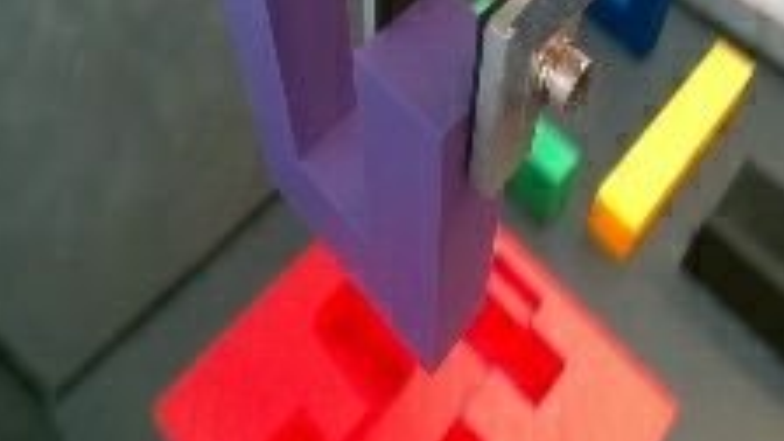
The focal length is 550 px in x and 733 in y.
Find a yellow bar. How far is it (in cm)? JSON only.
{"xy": [638, 187], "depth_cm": 43.5}
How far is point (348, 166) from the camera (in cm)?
21.4
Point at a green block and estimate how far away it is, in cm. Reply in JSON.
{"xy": [544, 180], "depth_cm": 43.8}
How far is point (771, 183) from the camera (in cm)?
44.2
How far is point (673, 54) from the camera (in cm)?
56.1
